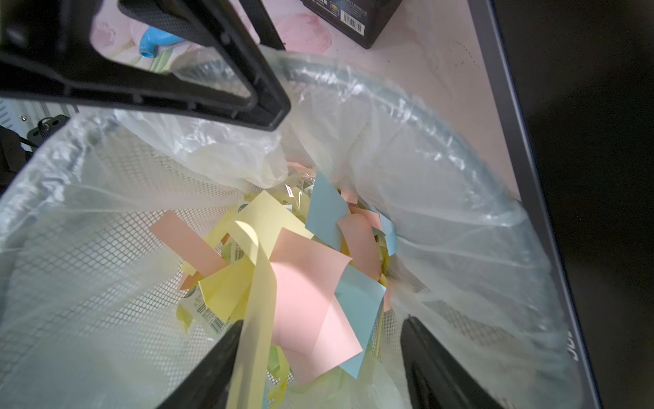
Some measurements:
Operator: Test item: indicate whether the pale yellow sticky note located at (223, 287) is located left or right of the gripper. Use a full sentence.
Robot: Relative to the end effector, the pale yellow sticky note located at (223, 287) falls on the left.
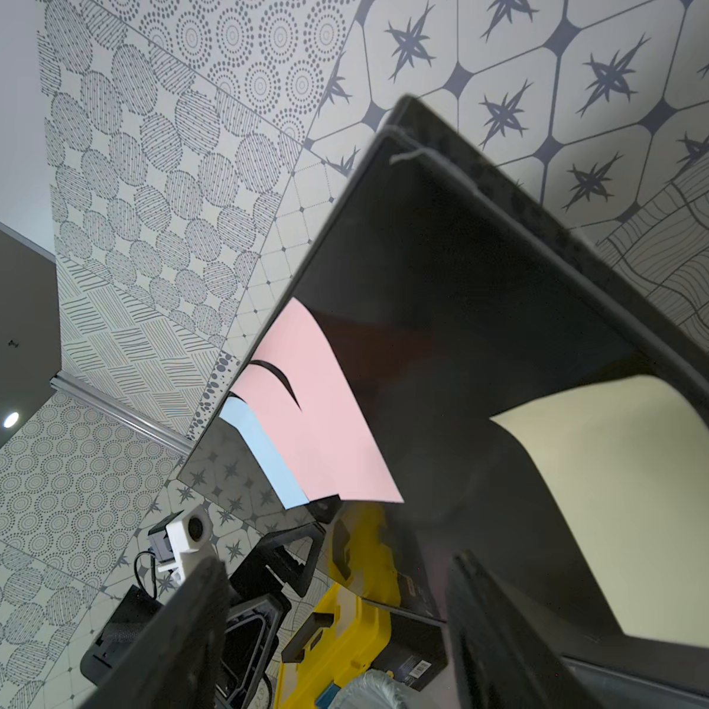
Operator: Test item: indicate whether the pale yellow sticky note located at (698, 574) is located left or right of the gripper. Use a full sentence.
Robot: Relative to the end effector, the pale yellow sticky note located at (698, 574) falls on the right.
